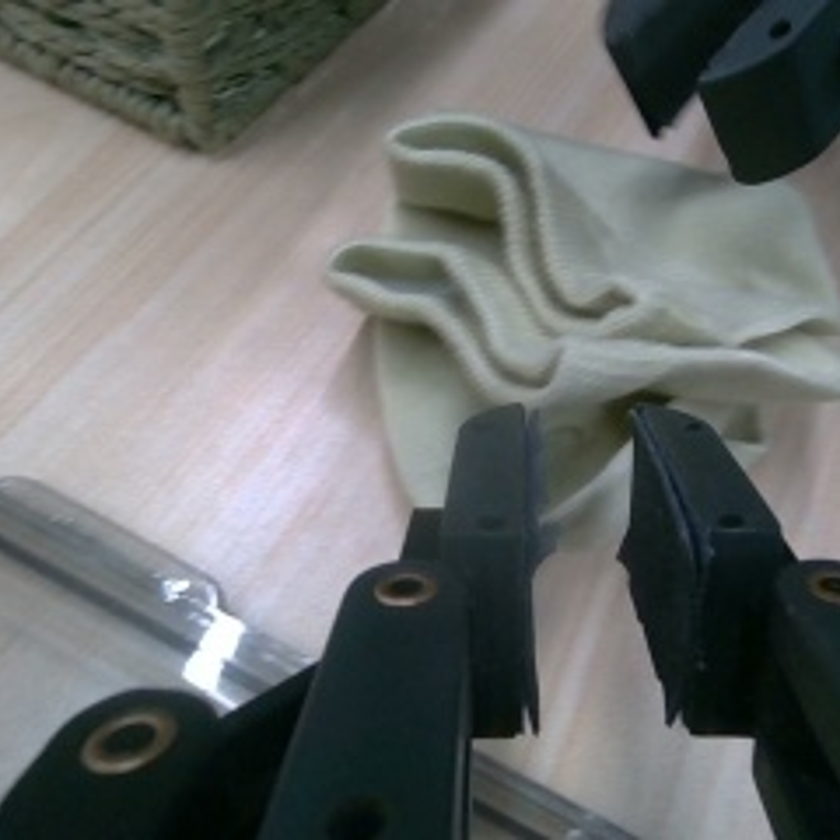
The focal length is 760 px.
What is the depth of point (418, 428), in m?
0.130
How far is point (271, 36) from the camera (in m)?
0.167
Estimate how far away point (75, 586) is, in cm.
11.7
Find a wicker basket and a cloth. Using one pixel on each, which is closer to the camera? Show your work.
Wicker basket: pixel (180, 61), depth: about 14.7 cm
Cloth: pixel (582, 281), depth: about 12.4 cm
Depths: 12.4 < 14.7
Closer: cloth
